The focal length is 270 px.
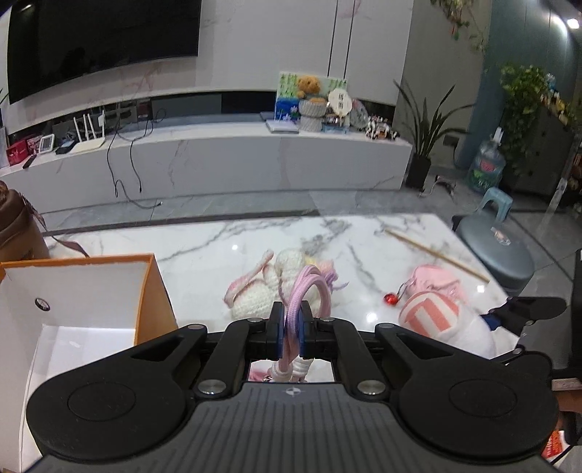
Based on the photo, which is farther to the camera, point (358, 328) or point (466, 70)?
point (466, 70)

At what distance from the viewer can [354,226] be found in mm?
487

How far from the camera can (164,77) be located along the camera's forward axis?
3.565ft

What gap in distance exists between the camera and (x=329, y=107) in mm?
1315

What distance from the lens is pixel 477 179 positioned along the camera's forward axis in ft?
5.70

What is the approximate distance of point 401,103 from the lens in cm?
146.8

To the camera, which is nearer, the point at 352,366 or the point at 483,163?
the point at 352,366

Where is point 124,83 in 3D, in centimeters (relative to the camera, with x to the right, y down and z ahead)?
(-87.4, -83.3, 102.7)

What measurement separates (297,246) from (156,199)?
1.09 metres

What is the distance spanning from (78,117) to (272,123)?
1.11 metres

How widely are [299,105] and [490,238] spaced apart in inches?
44.51

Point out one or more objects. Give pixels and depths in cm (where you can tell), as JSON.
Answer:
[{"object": "looped pink cord strap", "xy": [306, 284]}, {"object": "open orange box", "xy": [156, 291], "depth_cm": 21.2}, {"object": "marble table", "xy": [204, 255], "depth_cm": 39.0}]

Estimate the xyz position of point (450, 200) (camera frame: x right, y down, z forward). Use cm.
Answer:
(106.6, -28.8, 160.0)

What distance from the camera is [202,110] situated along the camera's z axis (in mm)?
1287

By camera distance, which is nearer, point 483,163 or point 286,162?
point 286,162

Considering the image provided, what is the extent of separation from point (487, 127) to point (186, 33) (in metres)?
2.22

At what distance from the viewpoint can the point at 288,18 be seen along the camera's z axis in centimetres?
103.3

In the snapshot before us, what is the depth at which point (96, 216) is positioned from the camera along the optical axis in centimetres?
109.1
